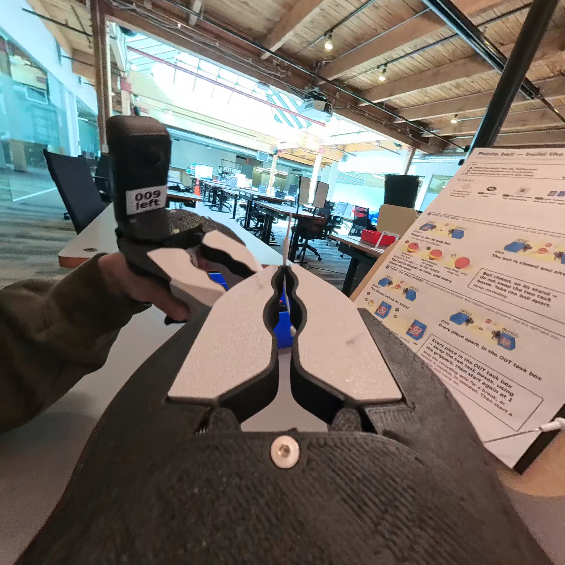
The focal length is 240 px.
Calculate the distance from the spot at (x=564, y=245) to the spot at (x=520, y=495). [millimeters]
346mm
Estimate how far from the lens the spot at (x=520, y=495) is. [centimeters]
33.5cm
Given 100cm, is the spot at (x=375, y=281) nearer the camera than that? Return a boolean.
true
